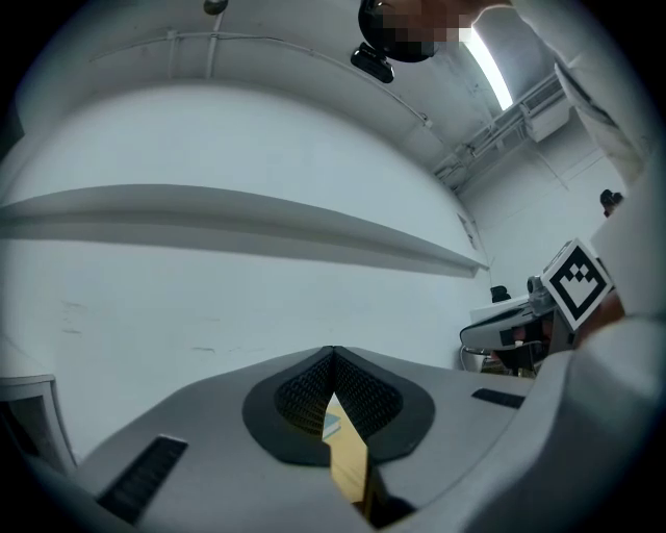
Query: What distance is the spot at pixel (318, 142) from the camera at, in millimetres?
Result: 758 millimetres.
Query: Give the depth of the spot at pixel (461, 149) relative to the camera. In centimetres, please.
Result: 162.5 centimetres.
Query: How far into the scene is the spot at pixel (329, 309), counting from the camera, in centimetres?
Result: 63.6 centimetres.
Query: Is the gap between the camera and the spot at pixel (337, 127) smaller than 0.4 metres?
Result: No.
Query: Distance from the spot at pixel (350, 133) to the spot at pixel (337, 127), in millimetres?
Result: 112 millimetres.
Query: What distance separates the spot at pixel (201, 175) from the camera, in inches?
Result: 15.2 inches.
